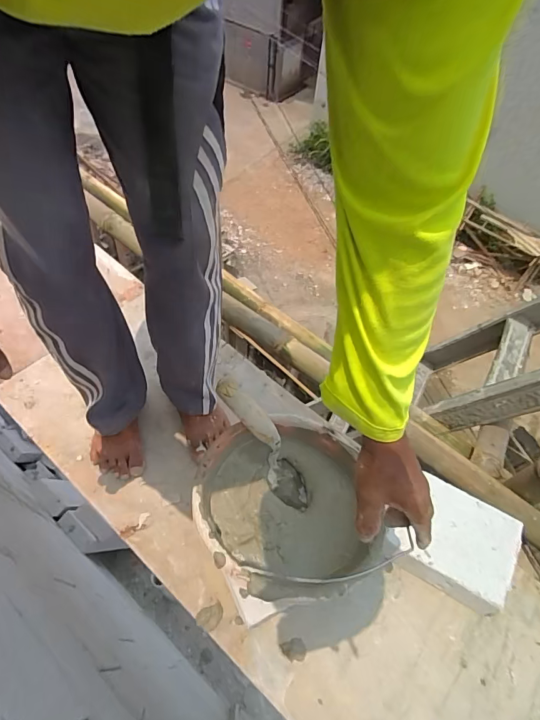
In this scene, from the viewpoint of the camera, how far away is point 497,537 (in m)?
0.673

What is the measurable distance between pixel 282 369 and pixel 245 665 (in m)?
0.585

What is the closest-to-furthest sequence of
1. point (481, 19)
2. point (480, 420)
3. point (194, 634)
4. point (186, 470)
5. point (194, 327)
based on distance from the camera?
point (481, 19) → point (194, 327) → point (186, 470) → point (480, 420) → point (194, 634)

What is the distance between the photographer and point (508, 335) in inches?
42.42

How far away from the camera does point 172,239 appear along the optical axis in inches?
18.87

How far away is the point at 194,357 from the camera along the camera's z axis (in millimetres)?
660

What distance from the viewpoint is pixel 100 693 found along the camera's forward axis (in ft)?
2.183

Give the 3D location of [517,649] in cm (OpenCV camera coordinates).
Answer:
(38.5, 44.9, 64.4)

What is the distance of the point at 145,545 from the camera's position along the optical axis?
705mm

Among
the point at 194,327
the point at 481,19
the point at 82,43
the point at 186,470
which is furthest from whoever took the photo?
the point at 186,470

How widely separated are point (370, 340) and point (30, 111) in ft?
1.260

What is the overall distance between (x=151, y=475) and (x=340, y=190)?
2.154 feet

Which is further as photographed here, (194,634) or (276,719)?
(194,634)

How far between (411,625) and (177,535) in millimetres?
407

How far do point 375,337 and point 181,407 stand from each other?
21.89 inches

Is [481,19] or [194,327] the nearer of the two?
[481,19]

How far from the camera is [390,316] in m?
0.321

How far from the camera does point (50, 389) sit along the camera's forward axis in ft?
2.857

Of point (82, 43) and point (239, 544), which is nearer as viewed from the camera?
point (82, 43)

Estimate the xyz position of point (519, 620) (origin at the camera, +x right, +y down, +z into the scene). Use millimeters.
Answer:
(401, 420, 667)

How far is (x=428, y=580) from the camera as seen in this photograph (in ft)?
2.252

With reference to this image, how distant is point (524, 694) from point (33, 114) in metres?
0.967

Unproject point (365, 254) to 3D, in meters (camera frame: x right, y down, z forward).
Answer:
(0.071, -0.077, 0.304)
